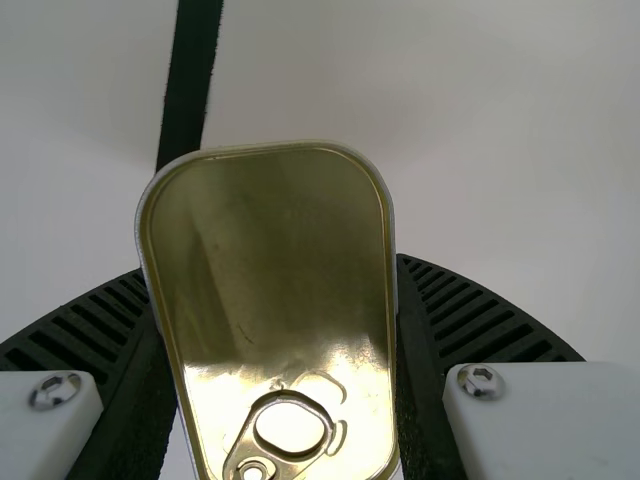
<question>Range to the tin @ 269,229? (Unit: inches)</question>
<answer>3.5 in</answer>
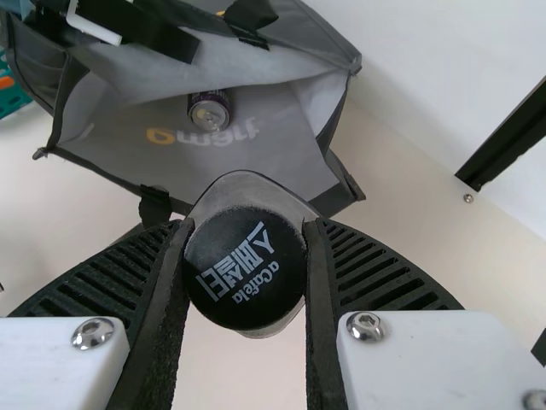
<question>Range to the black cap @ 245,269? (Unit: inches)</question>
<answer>3.9 in</answer>
